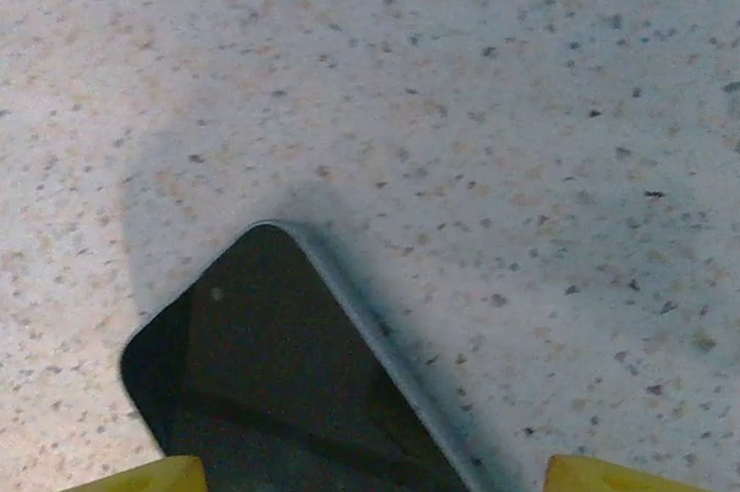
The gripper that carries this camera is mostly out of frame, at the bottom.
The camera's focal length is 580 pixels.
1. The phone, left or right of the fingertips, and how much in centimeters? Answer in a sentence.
My estimate is 2.6 cm left.
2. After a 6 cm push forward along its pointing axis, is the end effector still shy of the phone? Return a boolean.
false
